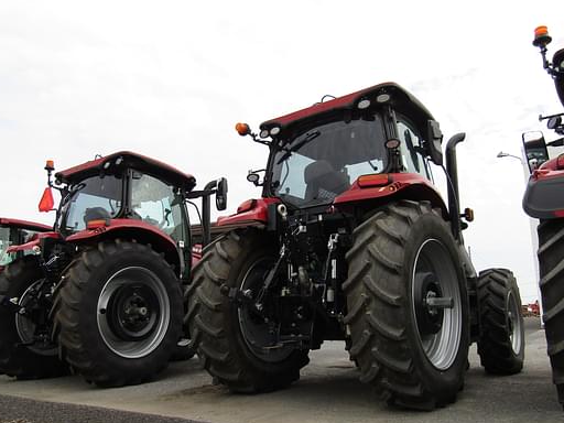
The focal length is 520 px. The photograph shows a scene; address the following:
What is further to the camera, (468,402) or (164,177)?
(164,177)

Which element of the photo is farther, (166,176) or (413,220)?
(166,176)

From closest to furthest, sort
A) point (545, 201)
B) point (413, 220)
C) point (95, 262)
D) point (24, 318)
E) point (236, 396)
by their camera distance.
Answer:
point (545, 201)
point (413, 220)
point (236, 396)
point (95, 262)
point (24, 318)

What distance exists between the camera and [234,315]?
4.10m

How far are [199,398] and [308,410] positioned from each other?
109 cm

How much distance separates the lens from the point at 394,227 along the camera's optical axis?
3.41 m

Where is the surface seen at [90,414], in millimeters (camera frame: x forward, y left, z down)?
(3325, 1224, 1302)

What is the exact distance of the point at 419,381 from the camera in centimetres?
317

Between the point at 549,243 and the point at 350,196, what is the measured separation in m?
1.26

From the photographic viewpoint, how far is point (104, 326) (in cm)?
539

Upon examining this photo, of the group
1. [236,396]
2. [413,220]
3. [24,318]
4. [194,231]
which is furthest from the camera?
[194,231]

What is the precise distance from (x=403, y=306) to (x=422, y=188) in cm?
110

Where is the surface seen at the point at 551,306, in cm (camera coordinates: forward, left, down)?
(278, -144, 51)

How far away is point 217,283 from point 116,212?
2.87 meters

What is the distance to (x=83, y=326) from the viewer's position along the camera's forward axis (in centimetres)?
506

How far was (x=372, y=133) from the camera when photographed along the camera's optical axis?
169 inches

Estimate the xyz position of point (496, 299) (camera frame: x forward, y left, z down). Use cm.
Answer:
(491, -201, 82)

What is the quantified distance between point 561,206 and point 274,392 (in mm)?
2660

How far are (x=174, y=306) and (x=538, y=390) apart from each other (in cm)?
374

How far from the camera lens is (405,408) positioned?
131 inches

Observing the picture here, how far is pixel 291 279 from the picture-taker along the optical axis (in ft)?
13.2

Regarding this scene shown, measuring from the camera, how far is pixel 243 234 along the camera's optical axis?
14.2ft
